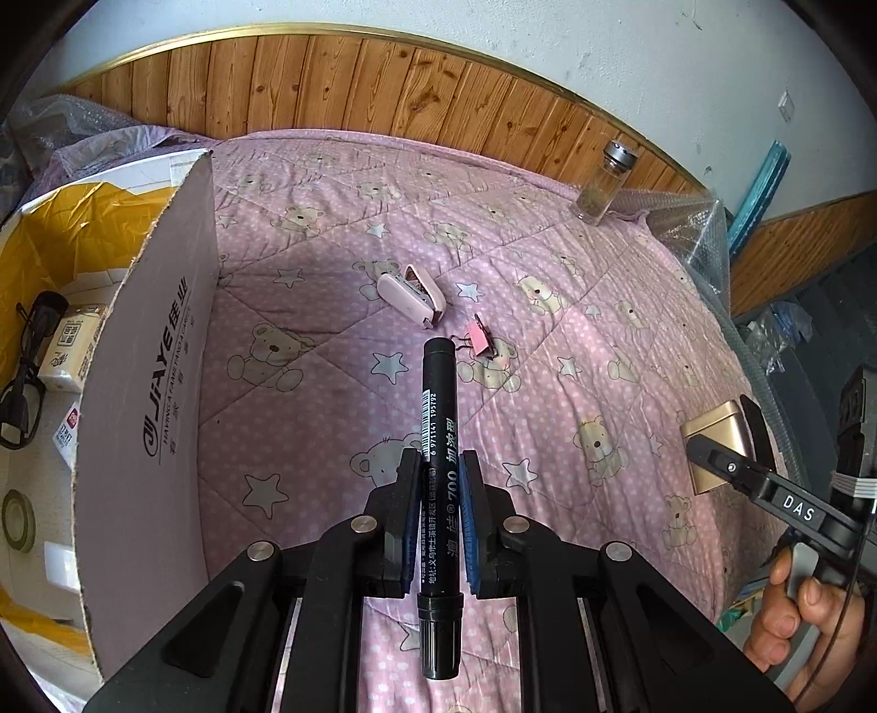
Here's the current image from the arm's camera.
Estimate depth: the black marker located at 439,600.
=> Looking through the camera, the black marker located at 439,600 is about 9.2 centimeters away.
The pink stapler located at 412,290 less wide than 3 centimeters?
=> no
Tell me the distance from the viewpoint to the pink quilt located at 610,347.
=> Seen from the camera, the pink quilt located at 610,347 lies at a depth of 33.3 centimeters.
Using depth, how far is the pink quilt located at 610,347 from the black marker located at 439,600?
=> distance from the pink quilt located at 610,347 to the black marker located at 439,600 is roughly 32.1 centimeters
